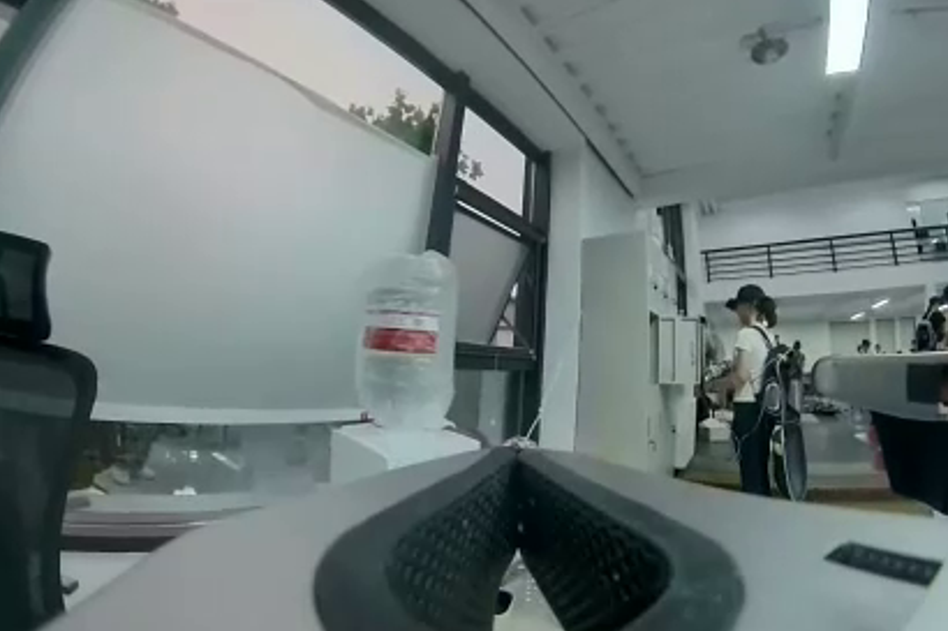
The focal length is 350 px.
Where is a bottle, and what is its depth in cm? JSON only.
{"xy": [408, 331], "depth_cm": 82.9}
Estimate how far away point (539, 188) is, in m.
2.529
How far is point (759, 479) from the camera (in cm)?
155.9
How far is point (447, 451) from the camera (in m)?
0.803
